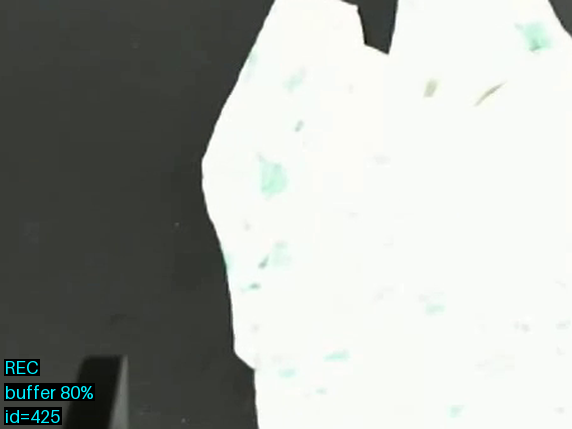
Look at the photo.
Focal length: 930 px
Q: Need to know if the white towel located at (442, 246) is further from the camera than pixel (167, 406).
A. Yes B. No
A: B
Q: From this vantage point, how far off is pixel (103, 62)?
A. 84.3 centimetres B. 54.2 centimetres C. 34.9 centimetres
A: C
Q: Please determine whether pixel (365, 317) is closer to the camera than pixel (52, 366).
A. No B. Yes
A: B
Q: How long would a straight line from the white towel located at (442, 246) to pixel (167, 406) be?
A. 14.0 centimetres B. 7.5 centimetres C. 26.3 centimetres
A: A
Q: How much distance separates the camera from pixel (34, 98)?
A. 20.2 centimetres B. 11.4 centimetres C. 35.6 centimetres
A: C
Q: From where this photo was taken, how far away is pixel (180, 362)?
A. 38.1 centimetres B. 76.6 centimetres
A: A
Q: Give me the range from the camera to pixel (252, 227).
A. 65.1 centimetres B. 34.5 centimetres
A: B
